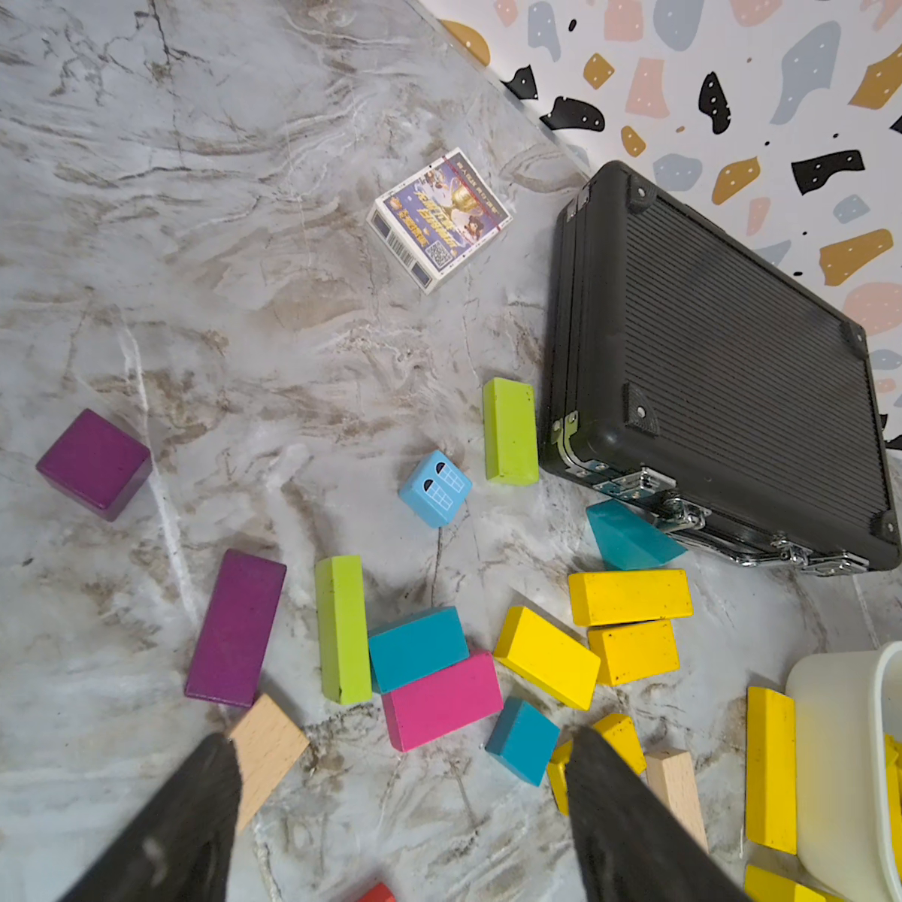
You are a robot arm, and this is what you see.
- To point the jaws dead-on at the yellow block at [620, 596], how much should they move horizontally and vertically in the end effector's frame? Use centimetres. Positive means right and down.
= 13.5, 12.1
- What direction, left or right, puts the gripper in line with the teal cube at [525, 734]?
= right
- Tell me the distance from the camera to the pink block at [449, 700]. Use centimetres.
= 25.4
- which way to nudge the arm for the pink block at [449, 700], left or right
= right
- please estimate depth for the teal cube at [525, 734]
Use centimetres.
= 26.7
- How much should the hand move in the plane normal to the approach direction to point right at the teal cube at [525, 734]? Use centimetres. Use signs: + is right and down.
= 6.4, 14.9
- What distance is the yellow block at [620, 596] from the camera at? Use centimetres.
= 31.6
